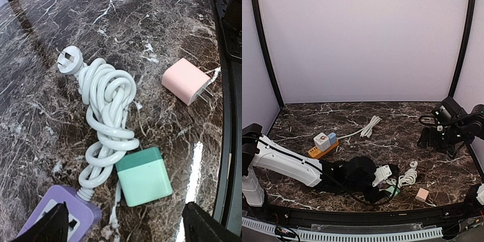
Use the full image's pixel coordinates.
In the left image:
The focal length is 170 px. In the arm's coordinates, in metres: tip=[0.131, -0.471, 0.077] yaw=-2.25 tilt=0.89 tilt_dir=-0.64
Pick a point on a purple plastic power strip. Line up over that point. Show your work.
Purple plastic power strip: at (69, 198)
Spot straight below the gripper: (130, 209)
Gap right in the image ≈ -0.050 m
Gap up in the image ≈ 0.009 m
Image right, in the arm's axes = (cos(yaw), sin(yaw)) = (cos(-2.25), sin(-2.25)) = (-0.628, -0.778)
Image up, in the arm's axes = (-sin(yaw), cos(yaw)) = (0.778, -0.628)
Move = gap right × image right + gap up × image up = -0.050 × (-0.628, -0.778) + 0.009 × (0.778, -0.628) = (0.038, 0.033) m
Target = tip + move = (0.131, -0.471) + (0.038, 0.033) = (0.169, -0.438) m
Length of the move = √(0.038² + 0.033²) = 0.050 m
Lined up before the move (within 0.02 m)? 0.050 ≥ 0.02, so no
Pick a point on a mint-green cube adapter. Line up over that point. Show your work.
Mint-green cube adapter: at (144, 176)
Spot straight below the gripper: (130, 209)
Gap right in the image ≈ 0.012 m
Gap up in the image ≈ 0.029 m
Image right, in the arm's axes = (cos(yaw), sin(yaw)) = (cos(-2.25), sin(-2.25)) = (-0.628, -0.778)
Image up, in the arm's axes = (-sin(yaw), cos(yaw)) = (0.778, -0.628)
Move = gap right × image right + gap up × image up = 0.012 × (-0.628, -0.778) + 0.029 × (0.778, -0.628) = (0.015, -0.028) m
Target = tip + move = (0.131, -0.471) + (0.015, -0.028) = (0.146, -0.499) m
Length of the move = √(0.015² + (-0.028)²) = 0.032 m
Lined up before the move (within 0.02 m)? 0.032 ≥ 0.02, so no
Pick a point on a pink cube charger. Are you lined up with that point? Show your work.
Pink cube charger: at (184, 80)
Spot straight below the gripper: (130, 209)
Gap right in the image ≈ 0.062 m
Gap up in the image ≈ 0.125 m
Image right, in the arm's axes = (cos(yaw), sin(yaw)) = (cos(-2.25), sin(-2.25)) = (-0.628, -0.778)
Image up, in the arm's axes = (-sin(yaw), cos(yaw)) = (0.778, -0.628)
Move = gap right × image right + gap up × image up = 0.062 × (-0.628, -0.778) + 0.125 × (0.778, -0.628) = (0.058, -0.127) m
Target = tip + move = (0.131, -0.471) + (0.058, -0.127) = (0.189, -0.598) m
Length of the move = √(0.058² + (-0.127)²) = 0.140 m
Lined up (within 0.02 m)? 0.140 ≥ 0.02, so no
